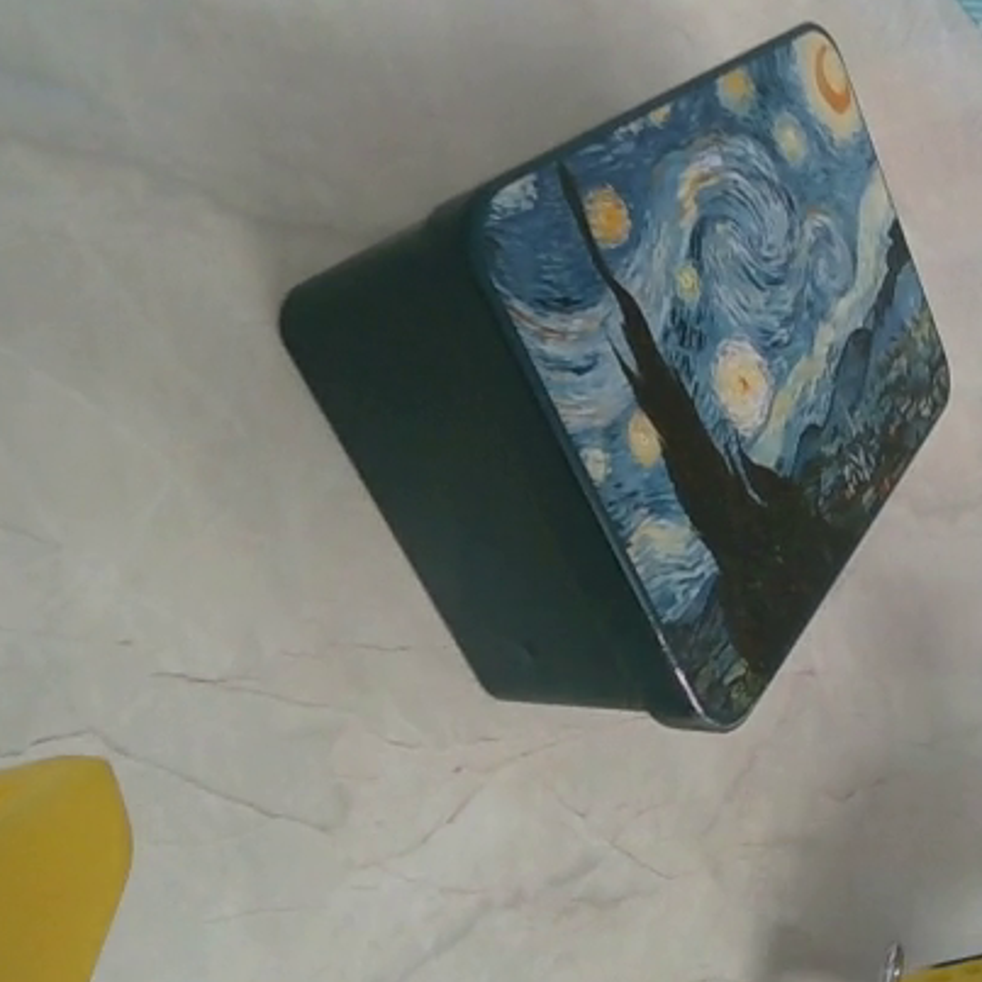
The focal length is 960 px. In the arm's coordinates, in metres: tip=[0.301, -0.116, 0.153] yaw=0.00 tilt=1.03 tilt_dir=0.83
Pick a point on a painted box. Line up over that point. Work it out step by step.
Painted box: at (629, 393)
Going straight down, the gripper lands at: (70, 744)
Gap right in the image: about 0.074 m
Gap up in the image: about 0.069 m
Image right, in the arm's axes = (cos(yaw), sin(yaw)) = (cos(0.00), sin(0.00)) = (1.000, 0.000)
Image up, in the arm's axes = (-sin(yaw), cos(yaw)) = (0.000, 1.000)
Move = gap right * image right + gap up * image up = 0.074 * (1.000, 0.000) + 0.069 * (0.000, 1.000) = (0.074, 0.069) m
Target = tip + move = (0.301, -0.116) + (0.074, 0.069) = (0.375, -0.047) m
Distance to move = sqrt(0.074^2 + 0.069^2) = 0.101 m
Lined up already (within 0.02 m)? 0.101 >= 0.02, so no
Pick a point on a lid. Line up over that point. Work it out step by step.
Lid: at (700, 271)
Going straight down, the gripper lands at: (70, 744)
Gap right in the image: about 0.097 m
Gap up in the image: about 0.103 m
Image right, in the arm's axes = (cos(yaw), sin(yaw)) = (cos(0.00), sin(0.00)) = (1.000, 0.000)
Image up, in the arm's axes = (-sin(yaw), cos(yaw)) = (0.000, 1.000)
Move = gap right * image right + gap up * image up = 0.097 * (1.000, 0.000) + 0.103 * (0.000, 1.000) = (0.097, 0.103) m
Target = tip + move = (0.301, -0.116) + (0.097, 0.103) = (0.398, -0.013) m
Distance to move = sqrt(0.097^2 + 0.103^2) = 0.141 m
Lined up already (within 0.02 m)? 0.141 >= 0.02, so no
